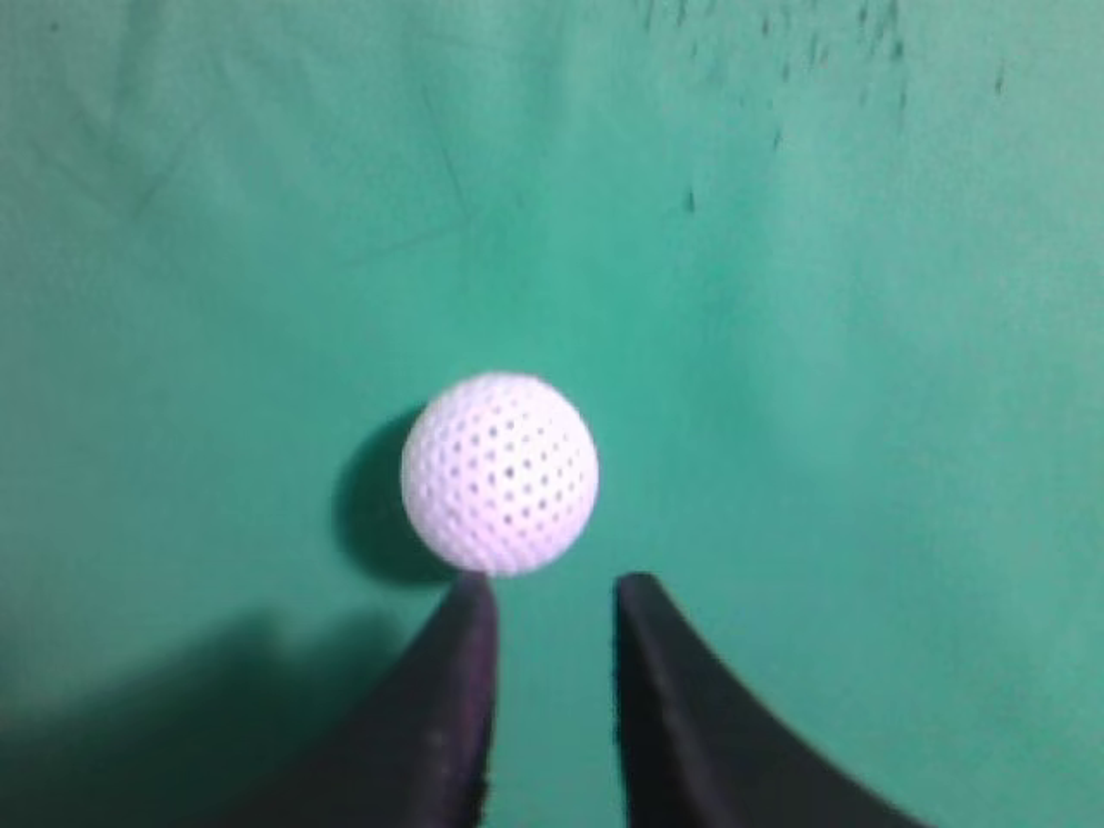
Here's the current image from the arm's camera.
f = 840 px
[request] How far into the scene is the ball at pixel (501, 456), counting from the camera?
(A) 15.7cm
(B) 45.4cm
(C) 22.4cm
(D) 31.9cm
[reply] (A) 15.7cm
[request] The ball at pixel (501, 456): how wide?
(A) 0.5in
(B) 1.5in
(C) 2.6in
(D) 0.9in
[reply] (B) 1.5in
